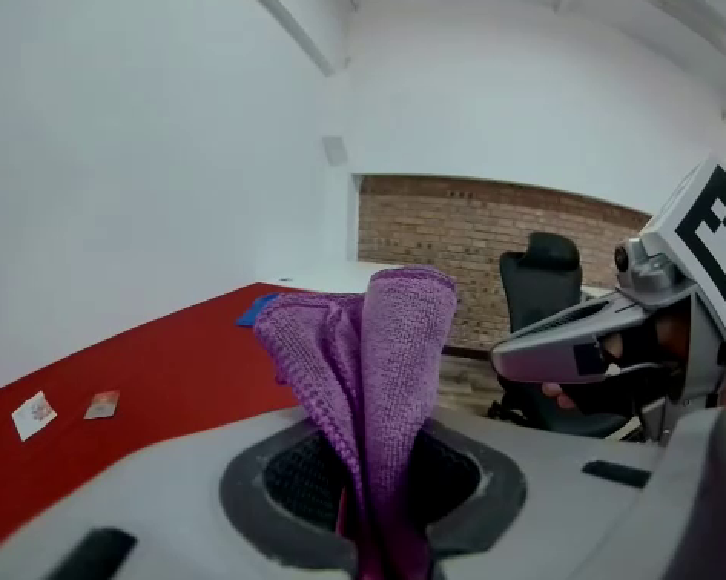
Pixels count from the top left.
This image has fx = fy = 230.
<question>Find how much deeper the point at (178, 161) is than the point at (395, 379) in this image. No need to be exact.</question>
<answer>It's 19 in farther away.</answer>
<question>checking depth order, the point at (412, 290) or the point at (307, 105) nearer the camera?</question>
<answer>The point at (412, 290) is closer.</answer>
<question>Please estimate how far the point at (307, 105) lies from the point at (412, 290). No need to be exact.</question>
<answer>About 63 in apart.</answer>
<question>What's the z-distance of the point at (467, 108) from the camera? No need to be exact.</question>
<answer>About 53 in.</answer>
